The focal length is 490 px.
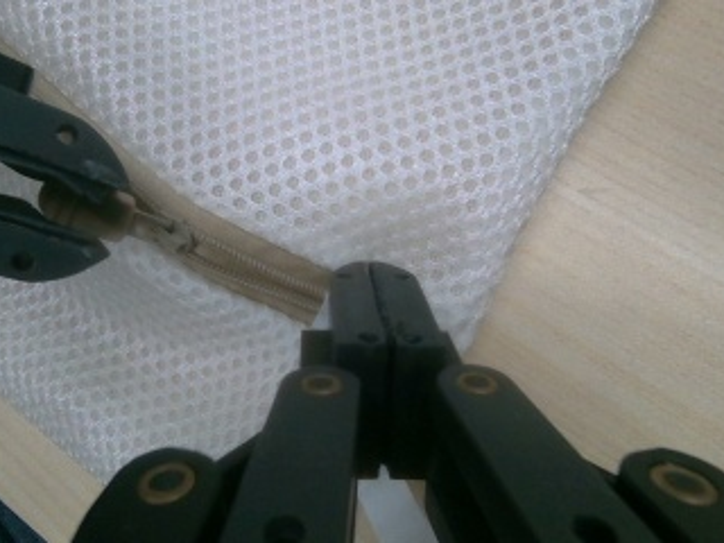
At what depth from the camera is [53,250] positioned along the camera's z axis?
2.92 inches

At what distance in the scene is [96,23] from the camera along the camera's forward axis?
117 millimetres

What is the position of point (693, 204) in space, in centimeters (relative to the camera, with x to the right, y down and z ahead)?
(6.8, -1.4, 10.7)

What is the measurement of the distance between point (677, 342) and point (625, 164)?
3.9cm

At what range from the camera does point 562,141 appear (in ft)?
0.347

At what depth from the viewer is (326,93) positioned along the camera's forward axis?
0.113m

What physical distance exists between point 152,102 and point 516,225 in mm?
89

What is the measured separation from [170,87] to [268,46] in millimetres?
25

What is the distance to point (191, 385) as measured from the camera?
0.109 meters

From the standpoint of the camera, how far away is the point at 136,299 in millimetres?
111

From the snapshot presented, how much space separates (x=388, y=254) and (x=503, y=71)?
0.047 metres

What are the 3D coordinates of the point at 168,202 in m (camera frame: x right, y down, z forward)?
(-0.046, -0.016, 0.113)

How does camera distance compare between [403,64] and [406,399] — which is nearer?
[406,399]

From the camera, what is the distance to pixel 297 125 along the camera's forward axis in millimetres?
112

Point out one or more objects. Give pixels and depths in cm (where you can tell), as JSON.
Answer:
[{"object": "table", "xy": [659, 283], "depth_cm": 10.7}, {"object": "beige zipper", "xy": [238, 263], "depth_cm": 10.8}, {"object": "mesh bag", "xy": [317, 102]}]

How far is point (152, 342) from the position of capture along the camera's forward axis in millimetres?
111

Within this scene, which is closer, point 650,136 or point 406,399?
point 406,399
